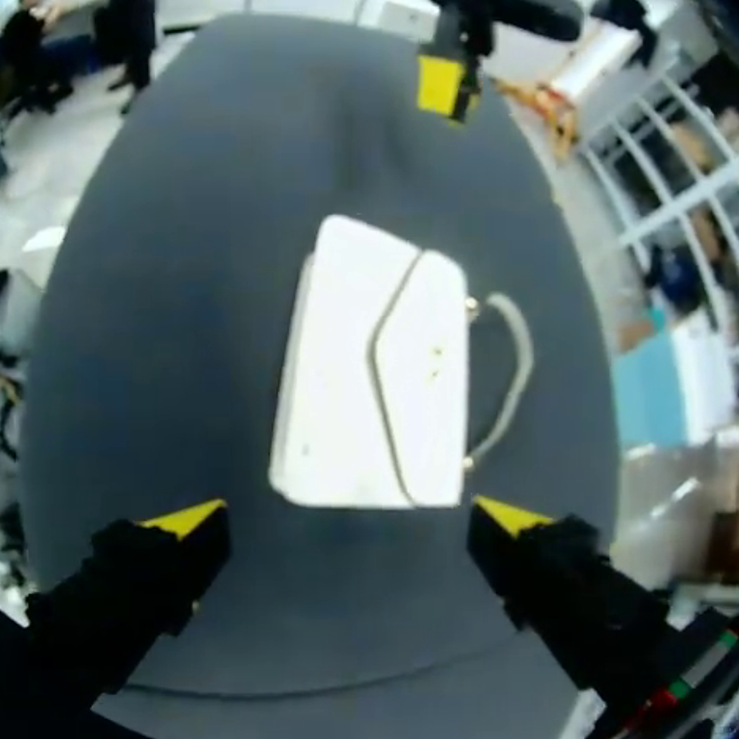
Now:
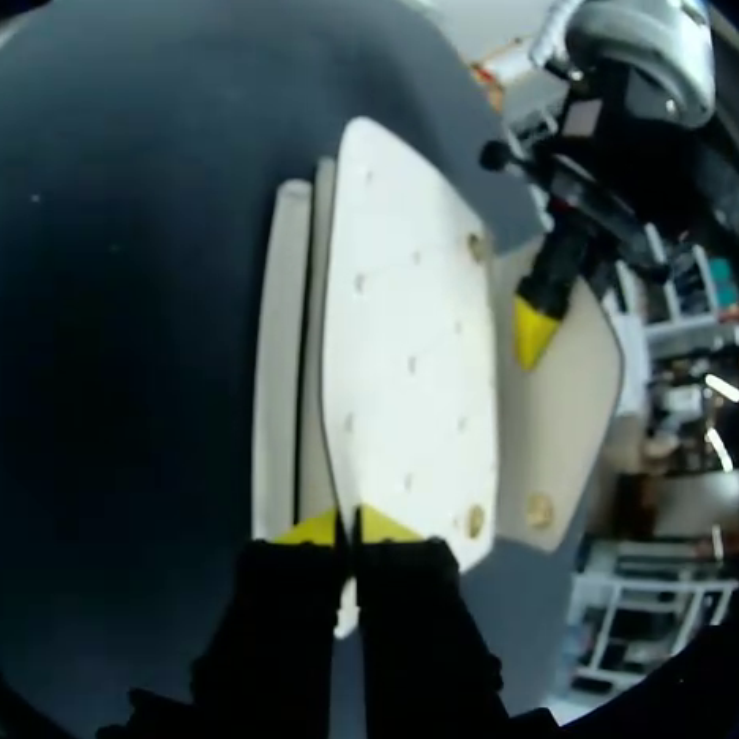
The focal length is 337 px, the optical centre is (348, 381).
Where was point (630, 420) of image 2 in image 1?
[734, 453]
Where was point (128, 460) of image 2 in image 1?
[216, 400]
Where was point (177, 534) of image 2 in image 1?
[235, 443]
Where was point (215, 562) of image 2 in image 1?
[253, 464]
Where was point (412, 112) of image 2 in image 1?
[428, 170]
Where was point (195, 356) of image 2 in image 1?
[258, 351]
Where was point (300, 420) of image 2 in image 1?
hidden
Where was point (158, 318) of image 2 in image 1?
[239, 331]
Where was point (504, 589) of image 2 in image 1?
hidden
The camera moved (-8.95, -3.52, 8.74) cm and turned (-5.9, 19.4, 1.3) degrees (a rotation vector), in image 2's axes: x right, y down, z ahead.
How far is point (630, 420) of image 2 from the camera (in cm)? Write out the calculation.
Same point in image 1: (734, 453)
Lens distortion: too large to triangulate
Depth by eye ≈ 301.6 cm
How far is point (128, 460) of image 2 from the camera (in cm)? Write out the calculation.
Same point in image 1: (216, 400)
Lens distortion: too large to triangulate
Depth by eye ≈ 10.7 cm
